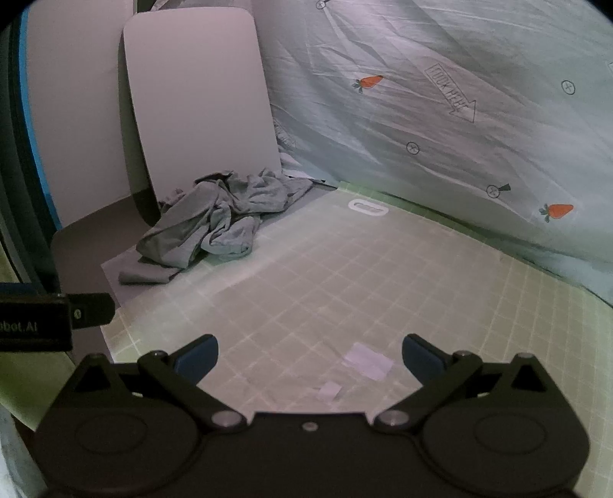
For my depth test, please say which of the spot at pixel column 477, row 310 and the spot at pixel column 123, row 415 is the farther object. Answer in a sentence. The spot at pixel column 477, row 310 is the farther one.
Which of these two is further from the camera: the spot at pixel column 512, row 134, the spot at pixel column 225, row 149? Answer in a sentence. The spot at pixel column 225, row 149 is further away.
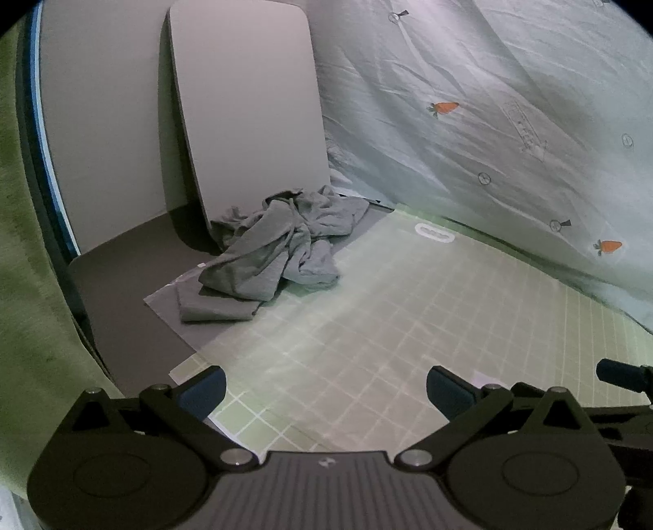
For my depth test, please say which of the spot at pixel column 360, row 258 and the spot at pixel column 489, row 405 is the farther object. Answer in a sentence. The spot at pixel column 360, row 258 is the farther one.
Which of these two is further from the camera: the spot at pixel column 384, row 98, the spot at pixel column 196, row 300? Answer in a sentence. The spot at pixel column 384, row 98 is further away.
